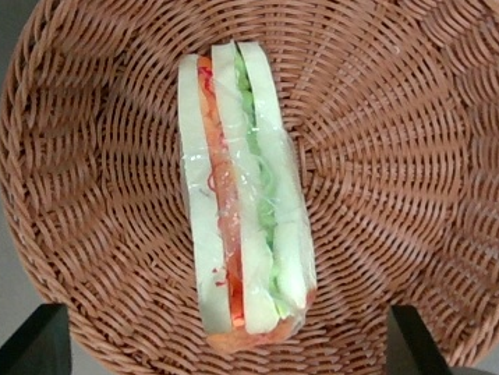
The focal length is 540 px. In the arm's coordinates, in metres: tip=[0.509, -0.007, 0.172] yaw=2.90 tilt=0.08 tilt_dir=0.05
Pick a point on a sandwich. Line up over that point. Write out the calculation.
Sandwich: at (240, 202)
Spot straight below the gripper: (253, 238)
Gap right in the image ~ -0.006 m
Gap up in the image ~ 0.011 m
Image right, in the arm's axes = (cos(yaw), sin(yaw)) = (cos(2.90), sin(2.90)) = (-0.971, 0.239)
Image up, in the arm's axes = (-sin(yaw), cos(yaw)) = (-0.239, -0.971)
Move = gap right * image right + gap up * image up = -0.006 * (-0.971, 0.239) + 0.011 * (-0.239, -0.971) = (0.003, -0.012) m
New position = tip + move = (0.509, -0.007) + (0.003, -0.012) = (0.512, -0.019) m
Distance to move = sqrt(0.003**2 + (-0.012)**2) = 0.012 m
Lined up before the move (within 0.02 m)? 0.012 < 0.02, so yes
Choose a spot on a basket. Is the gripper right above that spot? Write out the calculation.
Basket: at (423, 77)
Spot straight below the gripper: (253, 238)
Gap right in the image ~ 0.087 m
Gap up in the image ~ 0.058 m
Image right, in the arm's axes = (cos(yaw), sin(yaw)) = (cos(2.90), sin(2.90)) = (-0.971, 0.239)
Image up, in the arm's axes = (-sin(yaw), cos(yaw)) = (-0.239, -0.971)
Move = gap right * image right + gap up * image up = 0.087 * (-0.971, 0.239) + 0.058 * (-0.239, -0.971) = (-0.098, -0.036) m
New position = tip + move = (0.509, -0.007) + (-0.098, -0.036) = (0.411, -0.043) m
Distance to move = sqrt((-0.098)**2 + (-0.036)**2) = 0.104 m
Lined up (within 0.02 m)? 0.104 >= 0.02, so no
